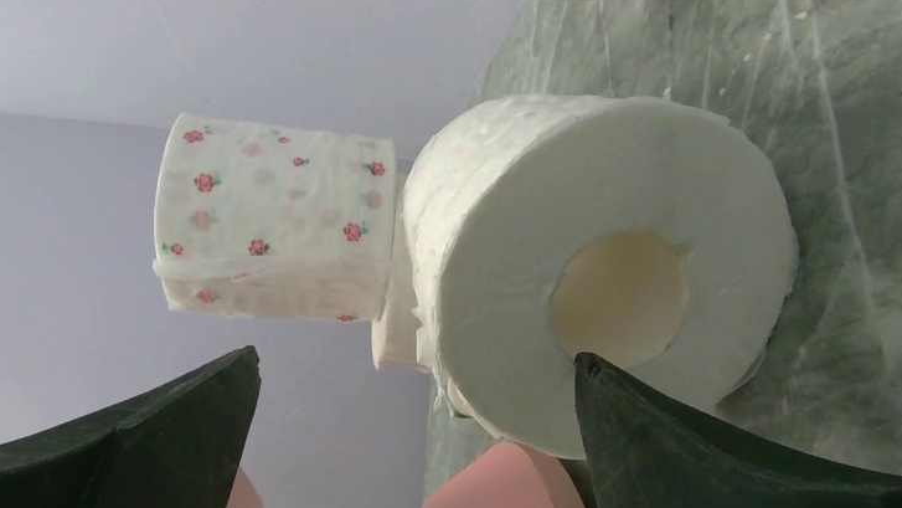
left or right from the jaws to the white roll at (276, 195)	left
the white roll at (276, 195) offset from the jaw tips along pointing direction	12 cm
